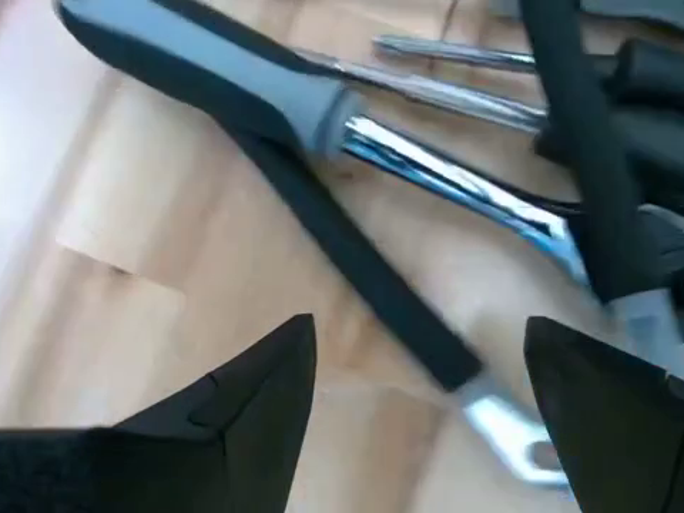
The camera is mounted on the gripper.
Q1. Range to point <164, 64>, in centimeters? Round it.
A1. 12cm

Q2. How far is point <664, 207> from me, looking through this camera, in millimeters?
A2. 125mm

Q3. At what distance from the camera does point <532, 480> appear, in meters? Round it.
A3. 0.13m

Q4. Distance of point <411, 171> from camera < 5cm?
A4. No

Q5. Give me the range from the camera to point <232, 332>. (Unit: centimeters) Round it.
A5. 14cm

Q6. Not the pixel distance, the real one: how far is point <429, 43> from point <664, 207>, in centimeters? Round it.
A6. 9cm

